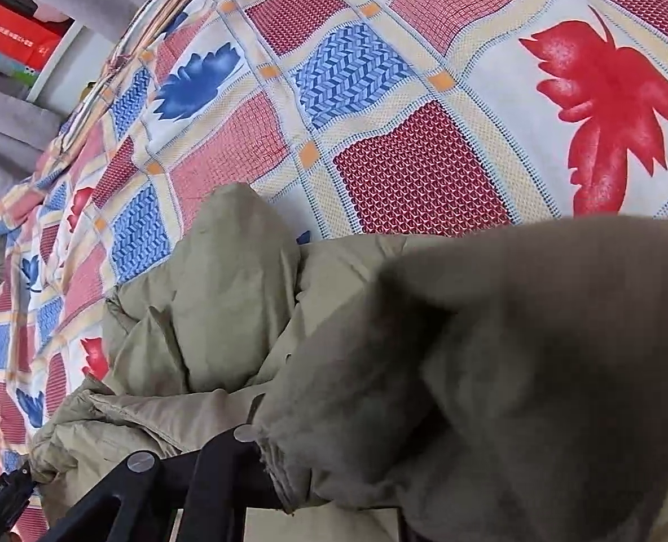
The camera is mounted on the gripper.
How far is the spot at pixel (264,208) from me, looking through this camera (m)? 0.208m
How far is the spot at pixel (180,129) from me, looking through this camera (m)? 0.334m
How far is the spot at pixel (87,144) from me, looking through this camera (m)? 0.470m
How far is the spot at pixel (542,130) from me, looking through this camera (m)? 0.171m
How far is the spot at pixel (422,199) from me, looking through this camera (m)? 0.214m
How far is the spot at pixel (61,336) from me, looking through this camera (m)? 0.403m
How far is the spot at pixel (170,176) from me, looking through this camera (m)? 0.347m
